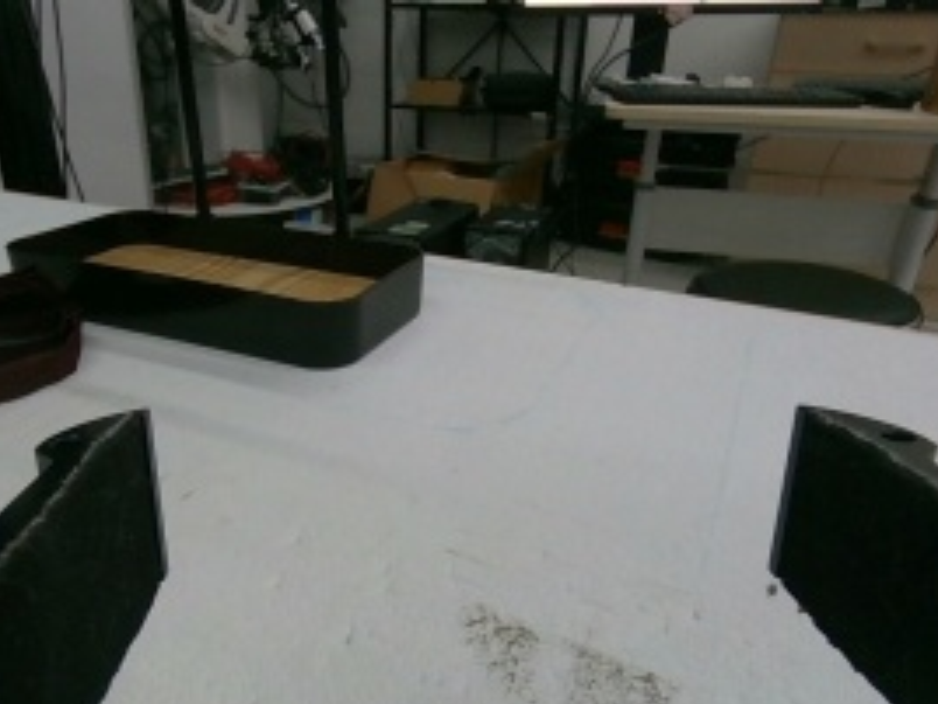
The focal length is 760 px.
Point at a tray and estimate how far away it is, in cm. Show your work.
Pixel: (323, 278)
Edge pixels: (8, 251), (412, 315)
Apparent size = √((412 - 8)² + (315 - 251)²) = 409 px
Real size ≈ 20.0 cm
Distance from the camera = focal length · real size / apparent size = 760 · 20.0 / 409 = 37.2 cm
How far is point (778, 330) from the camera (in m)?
0.361
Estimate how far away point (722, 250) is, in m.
1.769
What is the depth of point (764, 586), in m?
0.198
